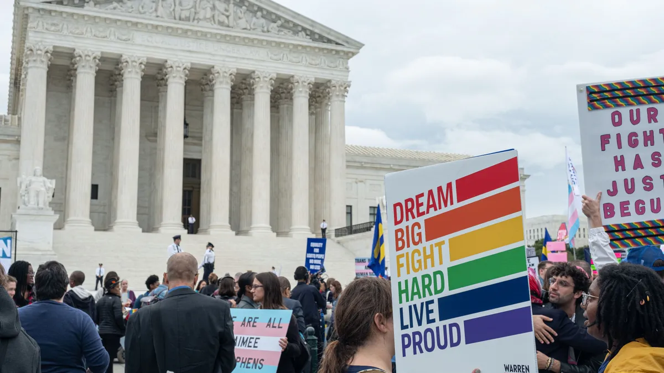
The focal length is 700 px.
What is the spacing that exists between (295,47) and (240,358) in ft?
126

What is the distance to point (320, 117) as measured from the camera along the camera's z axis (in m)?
47.3

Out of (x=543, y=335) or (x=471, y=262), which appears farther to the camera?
(x=543, y=335)

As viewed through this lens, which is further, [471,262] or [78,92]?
[78,92]

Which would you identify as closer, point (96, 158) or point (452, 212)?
point (452, 212)

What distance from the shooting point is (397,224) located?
12.2 ft

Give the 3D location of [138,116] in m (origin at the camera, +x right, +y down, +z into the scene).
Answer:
(-11.14, -4.04, 40.22)

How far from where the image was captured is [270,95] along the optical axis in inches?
1874

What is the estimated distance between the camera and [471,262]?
11.4 feet

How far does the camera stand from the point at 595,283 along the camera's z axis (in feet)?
12.8

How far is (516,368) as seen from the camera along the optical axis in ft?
10.7

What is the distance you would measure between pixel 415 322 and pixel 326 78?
42.3 m

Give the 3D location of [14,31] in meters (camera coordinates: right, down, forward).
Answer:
(-19.72, -9.63, 43.50)

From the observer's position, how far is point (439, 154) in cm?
6444

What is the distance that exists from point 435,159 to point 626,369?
57191 mm

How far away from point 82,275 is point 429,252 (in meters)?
7.12

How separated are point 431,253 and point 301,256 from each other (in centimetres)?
3567

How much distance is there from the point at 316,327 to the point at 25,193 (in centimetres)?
2540

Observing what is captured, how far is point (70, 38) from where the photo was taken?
127 feet

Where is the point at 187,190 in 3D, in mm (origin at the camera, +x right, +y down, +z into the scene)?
(-9865, 303, 47906)

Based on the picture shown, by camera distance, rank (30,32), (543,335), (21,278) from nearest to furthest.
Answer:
(543,335), (21,278), (30,32)

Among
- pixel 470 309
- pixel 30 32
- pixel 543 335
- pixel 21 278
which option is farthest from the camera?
pixel 30 32

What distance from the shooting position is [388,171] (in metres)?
55.2
